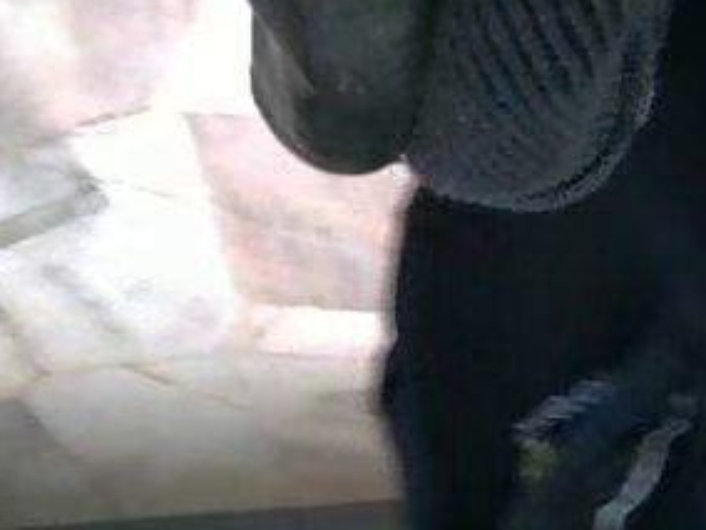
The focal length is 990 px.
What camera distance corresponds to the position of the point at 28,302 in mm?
1130

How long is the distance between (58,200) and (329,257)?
282 millimetres

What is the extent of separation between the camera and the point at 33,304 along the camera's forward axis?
1130mm

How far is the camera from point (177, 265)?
108.3cm

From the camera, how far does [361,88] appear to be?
0.068 metres

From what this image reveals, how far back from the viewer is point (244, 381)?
121.6 centimetres

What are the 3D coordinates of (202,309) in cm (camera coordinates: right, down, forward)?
(-16.6, 4.7, 113.0)

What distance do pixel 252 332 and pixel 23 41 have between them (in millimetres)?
420

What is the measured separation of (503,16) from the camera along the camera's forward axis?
0.203ft

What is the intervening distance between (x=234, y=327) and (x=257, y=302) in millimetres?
51

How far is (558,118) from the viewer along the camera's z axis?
6.6 cm

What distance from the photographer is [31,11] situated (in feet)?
2.849

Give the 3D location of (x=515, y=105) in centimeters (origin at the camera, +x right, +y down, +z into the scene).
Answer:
(1.1, -1.1, 6.6)

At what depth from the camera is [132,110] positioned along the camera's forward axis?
0.941m

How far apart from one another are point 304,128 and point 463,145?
0.51 inches

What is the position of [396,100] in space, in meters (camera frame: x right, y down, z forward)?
(0.003, -0.012, 0.069)
